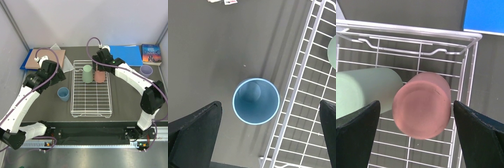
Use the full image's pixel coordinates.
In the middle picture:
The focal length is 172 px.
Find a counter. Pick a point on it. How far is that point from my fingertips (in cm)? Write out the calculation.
Where the fingertips would meet: pixel (269, 105), depth ≈ 14.9 cm
Counter: pixel (178, 43), depth ≈ 34.4 cm
Ahead = object depth − fingertip depth = 34.4 − 14.9 = 19.5 cm
Right of the fingertips ≈ -18.2 cm
Down from the fingertips ≈ -9.9 cm
Total distance = √(ahead² + right² + down²) = √(19.5² + (-18.2)² + (-9.9)²) = 28.5 cm
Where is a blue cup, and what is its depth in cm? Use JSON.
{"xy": [256, 101], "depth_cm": 38.6}
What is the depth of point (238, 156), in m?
0.393
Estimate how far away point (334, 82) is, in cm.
42.6
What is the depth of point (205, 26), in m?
0.351
